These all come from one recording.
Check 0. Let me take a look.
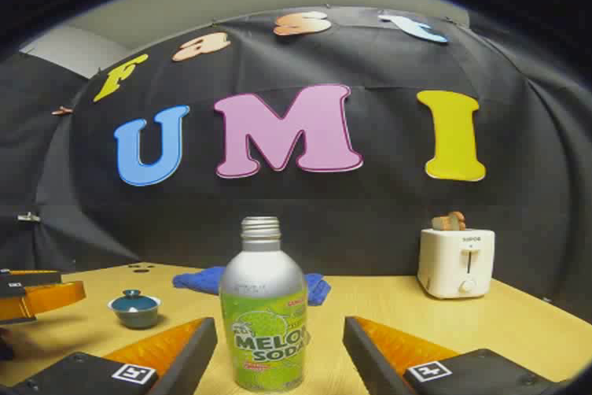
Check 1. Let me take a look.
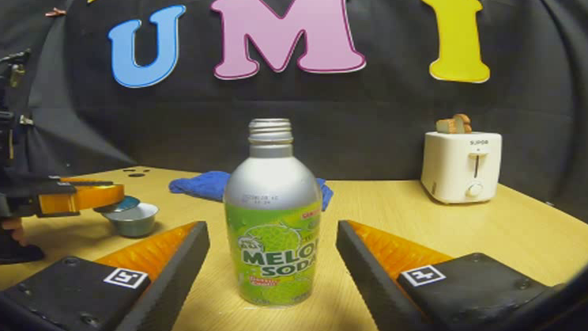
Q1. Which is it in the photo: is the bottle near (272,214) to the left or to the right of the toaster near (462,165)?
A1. Left.

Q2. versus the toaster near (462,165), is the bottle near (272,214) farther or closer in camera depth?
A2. Closer.

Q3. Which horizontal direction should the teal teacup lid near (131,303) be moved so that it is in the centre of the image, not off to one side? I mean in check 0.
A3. Right.

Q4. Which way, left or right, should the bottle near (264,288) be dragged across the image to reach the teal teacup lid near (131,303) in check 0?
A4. Left.

